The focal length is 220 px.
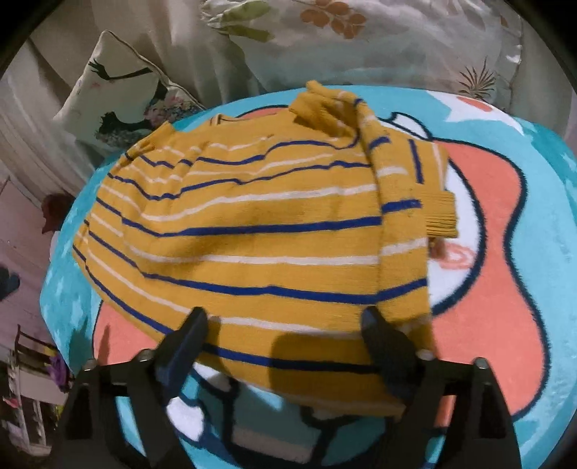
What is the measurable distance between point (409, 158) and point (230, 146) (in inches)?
6.23

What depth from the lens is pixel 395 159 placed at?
11.4cm

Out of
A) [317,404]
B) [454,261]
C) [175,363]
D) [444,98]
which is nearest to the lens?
[175,363]

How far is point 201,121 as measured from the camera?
0.333 metres

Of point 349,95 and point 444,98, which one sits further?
point 444,98

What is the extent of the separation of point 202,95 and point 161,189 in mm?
340

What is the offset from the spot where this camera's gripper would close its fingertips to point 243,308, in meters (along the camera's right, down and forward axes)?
(-0.025, -0.001, -0.005)

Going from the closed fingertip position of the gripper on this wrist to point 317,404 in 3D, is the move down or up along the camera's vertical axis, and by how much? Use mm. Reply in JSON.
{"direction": "down", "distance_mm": 45}

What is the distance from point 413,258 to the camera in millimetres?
101

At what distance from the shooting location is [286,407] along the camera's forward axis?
0.360ft

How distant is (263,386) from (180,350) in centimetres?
5.3

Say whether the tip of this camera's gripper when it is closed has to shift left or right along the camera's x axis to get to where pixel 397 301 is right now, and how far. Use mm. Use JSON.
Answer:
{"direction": "right", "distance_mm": 56}

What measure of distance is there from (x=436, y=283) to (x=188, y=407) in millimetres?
194

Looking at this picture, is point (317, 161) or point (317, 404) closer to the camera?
point (317, 404)

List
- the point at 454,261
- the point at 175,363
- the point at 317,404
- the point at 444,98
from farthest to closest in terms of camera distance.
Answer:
the point at 444,98 > the point at 454,261 > the point at 317,404 > the point at 175,363

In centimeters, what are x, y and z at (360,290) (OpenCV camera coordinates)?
(4.0, 2.2, 11.1)

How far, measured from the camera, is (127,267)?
17.7 centimetres

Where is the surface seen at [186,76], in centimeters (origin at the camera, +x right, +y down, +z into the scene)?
(-20.2, -35.7, 32.4)

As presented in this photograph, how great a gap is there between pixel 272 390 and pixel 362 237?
0.098 meters

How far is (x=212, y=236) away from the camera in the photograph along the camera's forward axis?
141mm

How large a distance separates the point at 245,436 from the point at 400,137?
0.801 feet

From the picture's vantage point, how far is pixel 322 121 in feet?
0.563

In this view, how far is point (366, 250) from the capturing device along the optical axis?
0.381 ft

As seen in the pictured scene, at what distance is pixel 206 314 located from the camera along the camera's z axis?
0.107m

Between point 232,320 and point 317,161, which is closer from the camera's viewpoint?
point 232,320

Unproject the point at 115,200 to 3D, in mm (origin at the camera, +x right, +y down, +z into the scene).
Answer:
(-213, -60, 216)

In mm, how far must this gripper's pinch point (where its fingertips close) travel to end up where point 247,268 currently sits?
34
